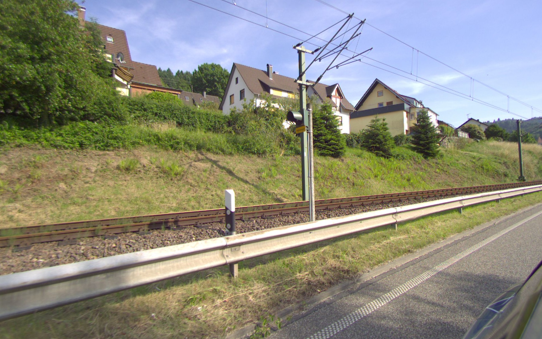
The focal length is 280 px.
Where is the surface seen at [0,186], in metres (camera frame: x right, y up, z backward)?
(-9.44, -0.56, -9.80)

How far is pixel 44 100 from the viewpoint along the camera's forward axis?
42.3 feet

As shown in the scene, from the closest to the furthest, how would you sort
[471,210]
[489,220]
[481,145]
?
[489,220] < [471,210] < [481,145]

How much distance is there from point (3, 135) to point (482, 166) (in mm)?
43669

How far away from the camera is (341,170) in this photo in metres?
21.5

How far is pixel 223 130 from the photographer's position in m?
18.9

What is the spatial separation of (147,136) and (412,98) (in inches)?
2277

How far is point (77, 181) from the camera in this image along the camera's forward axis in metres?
11.3

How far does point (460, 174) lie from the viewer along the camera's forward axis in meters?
31.3

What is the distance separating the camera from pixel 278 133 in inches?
836

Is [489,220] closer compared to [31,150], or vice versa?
[489,220]

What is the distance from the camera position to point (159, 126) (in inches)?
650

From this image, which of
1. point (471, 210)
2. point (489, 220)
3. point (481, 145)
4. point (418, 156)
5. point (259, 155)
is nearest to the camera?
point (489, 220)

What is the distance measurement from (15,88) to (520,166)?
5203 cm

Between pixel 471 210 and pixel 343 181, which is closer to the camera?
pixel 471 210

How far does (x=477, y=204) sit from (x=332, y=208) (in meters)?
5.05

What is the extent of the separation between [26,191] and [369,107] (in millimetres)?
61184

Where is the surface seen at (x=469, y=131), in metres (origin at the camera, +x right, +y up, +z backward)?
(37.70, 6.96, -54.54)

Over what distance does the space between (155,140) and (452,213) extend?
13.8m

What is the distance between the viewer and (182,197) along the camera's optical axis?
12326mm

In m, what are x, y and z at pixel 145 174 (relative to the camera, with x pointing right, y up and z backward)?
(-5.85, -0.25, -13.11)

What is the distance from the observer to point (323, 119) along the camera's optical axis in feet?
76.7

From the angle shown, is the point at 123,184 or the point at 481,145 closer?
the point at 123,184
